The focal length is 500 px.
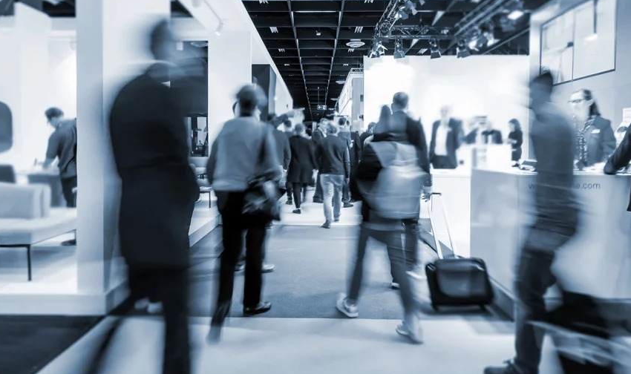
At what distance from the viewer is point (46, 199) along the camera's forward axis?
5406 mm

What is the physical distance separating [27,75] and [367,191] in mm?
7206

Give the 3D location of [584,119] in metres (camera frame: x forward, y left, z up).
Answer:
(4.47, -2.41, 0.61)

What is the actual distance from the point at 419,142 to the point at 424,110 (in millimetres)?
8679

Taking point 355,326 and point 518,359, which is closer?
point 518,359

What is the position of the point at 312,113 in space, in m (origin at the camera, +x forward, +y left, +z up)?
(42.39, 0.28, 6.31)

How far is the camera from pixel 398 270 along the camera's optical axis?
2.89 metres

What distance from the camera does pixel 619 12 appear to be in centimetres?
706

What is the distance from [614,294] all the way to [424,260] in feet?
6.05

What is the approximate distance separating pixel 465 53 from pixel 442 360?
977 cm

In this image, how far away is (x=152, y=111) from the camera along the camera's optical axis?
173 cm

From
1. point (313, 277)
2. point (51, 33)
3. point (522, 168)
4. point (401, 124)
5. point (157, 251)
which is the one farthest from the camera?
point (51, 33)

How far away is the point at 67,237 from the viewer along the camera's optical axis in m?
6.23

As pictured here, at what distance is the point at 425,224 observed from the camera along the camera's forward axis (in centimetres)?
763

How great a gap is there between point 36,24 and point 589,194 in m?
8.64

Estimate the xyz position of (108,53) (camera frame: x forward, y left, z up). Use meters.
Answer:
(3.40, 1.43, 0.92)

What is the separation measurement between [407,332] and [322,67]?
55.7 ft

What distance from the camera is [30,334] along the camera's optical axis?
3.07 meters

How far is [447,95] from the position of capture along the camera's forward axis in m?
11.4

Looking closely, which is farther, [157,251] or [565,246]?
[565,246]

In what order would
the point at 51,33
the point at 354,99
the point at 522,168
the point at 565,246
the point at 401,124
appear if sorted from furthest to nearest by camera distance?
the point at 354,99 > the point at 51,33 > the point at 522,168 > the point at 401,124 > the point at 565,246

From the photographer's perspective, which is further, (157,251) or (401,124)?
(401,124)

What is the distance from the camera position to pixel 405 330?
3063 millimetres
